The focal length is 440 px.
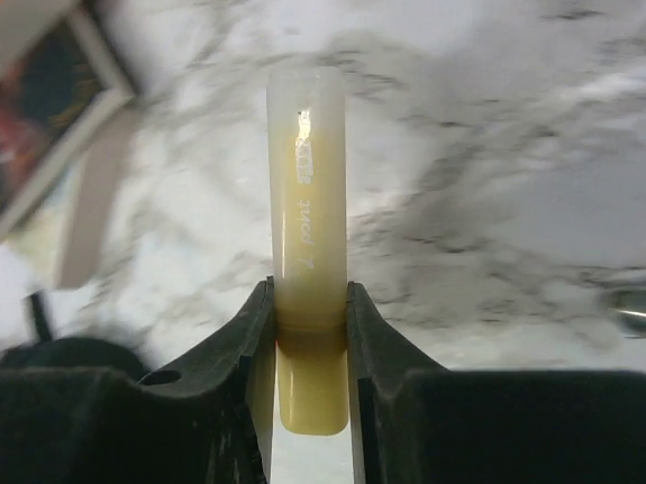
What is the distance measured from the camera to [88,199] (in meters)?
0.26

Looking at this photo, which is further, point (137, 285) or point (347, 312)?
point (137, 285)

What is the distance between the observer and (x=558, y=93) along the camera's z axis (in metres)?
0.15

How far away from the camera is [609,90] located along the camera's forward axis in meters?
0.14

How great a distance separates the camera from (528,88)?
0.514ft

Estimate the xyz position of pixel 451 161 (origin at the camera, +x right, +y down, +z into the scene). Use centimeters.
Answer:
(5.2, -3.3, 17.5)

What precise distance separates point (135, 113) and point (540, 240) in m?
0.22

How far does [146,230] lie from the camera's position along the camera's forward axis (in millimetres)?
266

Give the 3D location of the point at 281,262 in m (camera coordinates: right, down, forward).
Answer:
(-0.012, 0.006, 0.133)

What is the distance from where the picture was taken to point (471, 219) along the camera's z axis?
176 mm

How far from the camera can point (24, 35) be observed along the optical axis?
0.731 feet

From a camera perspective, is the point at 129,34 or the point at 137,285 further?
the point at 137,285

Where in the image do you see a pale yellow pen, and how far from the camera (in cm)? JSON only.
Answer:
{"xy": [306, 186], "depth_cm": 12.7}

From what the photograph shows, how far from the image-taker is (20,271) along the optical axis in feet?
1.12

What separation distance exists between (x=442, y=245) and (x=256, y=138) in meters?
0.10

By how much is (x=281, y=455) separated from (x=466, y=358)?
5.08 inches

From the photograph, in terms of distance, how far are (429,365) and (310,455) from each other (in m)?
0.19

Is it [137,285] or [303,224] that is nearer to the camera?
[303,224]
